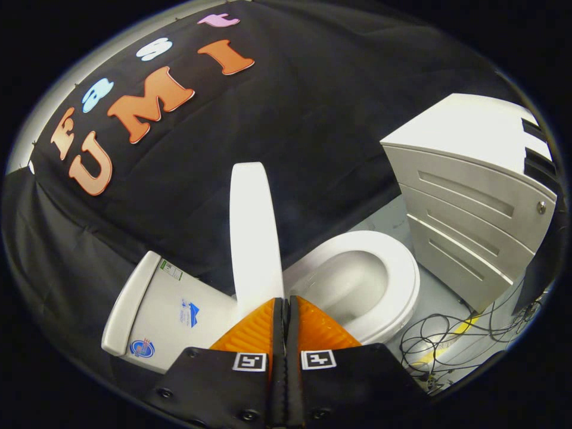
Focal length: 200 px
- How far off is the uncovered toilet seat @ [397, 280] from whoever took this picture?
(A) 46.1 cm
(B) 30.8 cm
- B
- How far off is the cistern @ [165, 310] from whoever took this picture?
(A) 28.4 cm
(B) 135.7 cm
(C) 62.0 cm
- A
- How far off is the bowl @ [342, 286] from whoever took this picture?
(A) 49.2 cm
(B) 232.7 cm
(C) 506.4 cm
(D) 107.0 cm
- A
- How far off is the spot at [148, 320] from whoever took this picture?
(A) 22.8 cm
(B) 10.5 cm
(C) 15.5 cm
- A
- How far off is the spot at [416, 286] from whoever took this picture?
(A) 28.1 cm
(B) 54.1 cm
(C) 7.6 cm
(D) 14.6 cm
- A
